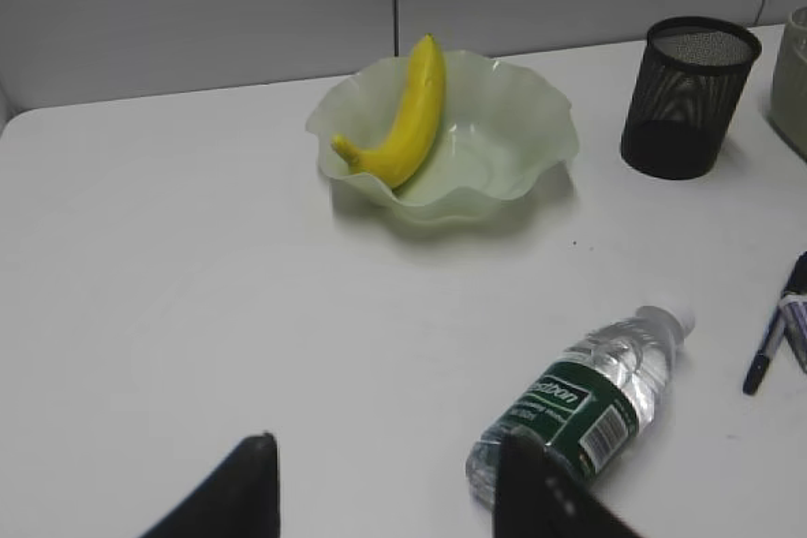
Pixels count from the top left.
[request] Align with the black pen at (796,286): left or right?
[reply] Right
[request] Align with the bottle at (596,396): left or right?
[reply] Right
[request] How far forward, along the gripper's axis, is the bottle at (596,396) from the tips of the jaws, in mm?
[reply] 210 millimetres
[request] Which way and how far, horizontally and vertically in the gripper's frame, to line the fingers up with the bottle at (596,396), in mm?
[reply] 112 millimetres right / 95 millimetres down
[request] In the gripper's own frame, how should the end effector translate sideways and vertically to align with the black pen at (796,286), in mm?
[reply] 283 millimetres right / 79 millimetres down
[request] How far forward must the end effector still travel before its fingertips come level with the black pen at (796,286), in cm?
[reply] 33.4 centimetres
